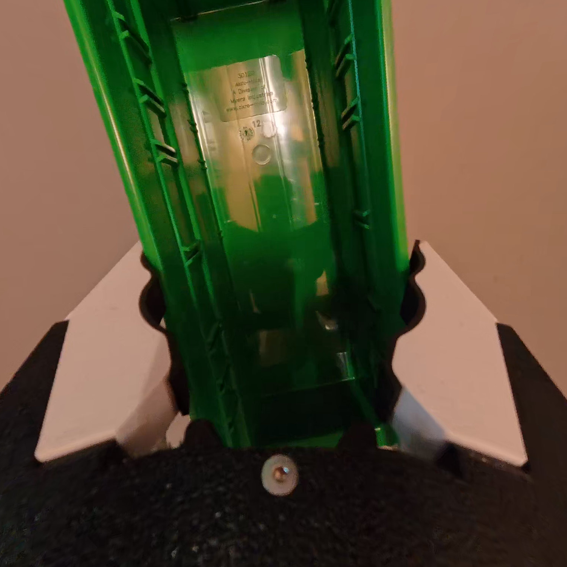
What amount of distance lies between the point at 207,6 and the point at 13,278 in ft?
0.703

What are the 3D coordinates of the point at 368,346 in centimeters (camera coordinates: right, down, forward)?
(4.6, 3.4, 16.8)

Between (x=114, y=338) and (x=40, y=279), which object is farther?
(x=40, y=279)

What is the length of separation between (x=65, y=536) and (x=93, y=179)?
207mm

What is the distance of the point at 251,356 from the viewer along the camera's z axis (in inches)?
8.27

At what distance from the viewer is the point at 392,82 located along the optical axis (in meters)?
0.100

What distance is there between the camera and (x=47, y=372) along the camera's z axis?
72 mm

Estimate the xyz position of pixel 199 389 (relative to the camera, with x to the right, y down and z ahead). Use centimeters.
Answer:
(-3.7, 4.6, 13.7)

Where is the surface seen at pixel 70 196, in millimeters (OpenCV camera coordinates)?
(-142, -58, 199)

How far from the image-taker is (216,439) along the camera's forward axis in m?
0.060

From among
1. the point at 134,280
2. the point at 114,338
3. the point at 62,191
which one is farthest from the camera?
the point at 62,191

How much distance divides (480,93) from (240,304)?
0.213m

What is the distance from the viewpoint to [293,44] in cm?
16.3

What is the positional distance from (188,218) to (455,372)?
0.125 m

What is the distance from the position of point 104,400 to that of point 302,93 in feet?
0.577

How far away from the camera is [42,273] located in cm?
21.2

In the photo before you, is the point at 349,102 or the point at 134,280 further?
the point at 349,102

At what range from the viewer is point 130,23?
116 millimetres

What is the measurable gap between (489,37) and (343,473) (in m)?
0.264

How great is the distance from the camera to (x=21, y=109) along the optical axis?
183 mm

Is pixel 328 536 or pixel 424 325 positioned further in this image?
pixel 424 325

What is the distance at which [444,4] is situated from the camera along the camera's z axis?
181 mm

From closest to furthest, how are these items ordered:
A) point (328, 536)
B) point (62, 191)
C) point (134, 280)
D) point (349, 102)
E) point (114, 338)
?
point (328, 536) < point (114, 338) < point (134, 280) < point (349, 102) < point (62, 191)
